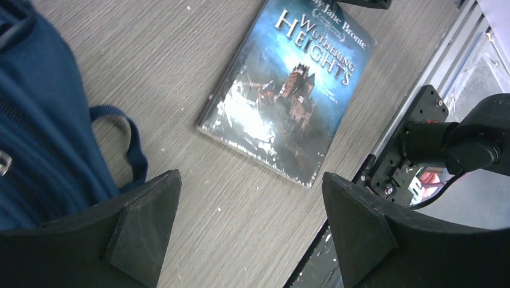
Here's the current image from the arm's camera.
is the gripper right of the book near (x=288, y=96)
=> no
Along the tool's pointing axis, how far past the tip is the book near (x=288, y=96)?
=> around 150 millimeters
